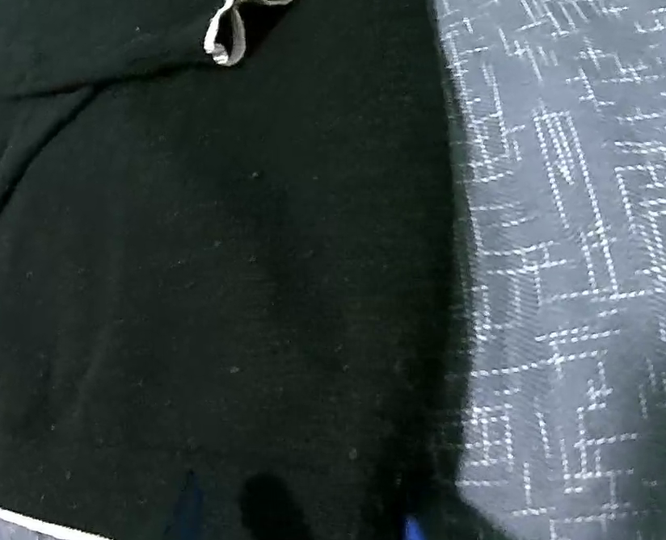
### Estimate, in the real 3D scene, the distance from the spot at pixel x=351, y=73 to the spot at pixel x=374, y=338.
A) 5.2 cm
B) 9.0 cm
B

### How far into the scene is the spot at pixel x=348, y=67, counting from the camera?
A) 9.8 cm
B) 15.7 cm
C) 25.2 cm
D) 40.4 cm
B

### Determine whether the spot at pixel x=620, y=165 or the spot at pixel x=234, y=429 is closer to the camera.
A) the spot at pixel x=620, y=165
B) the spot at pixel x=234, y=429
A

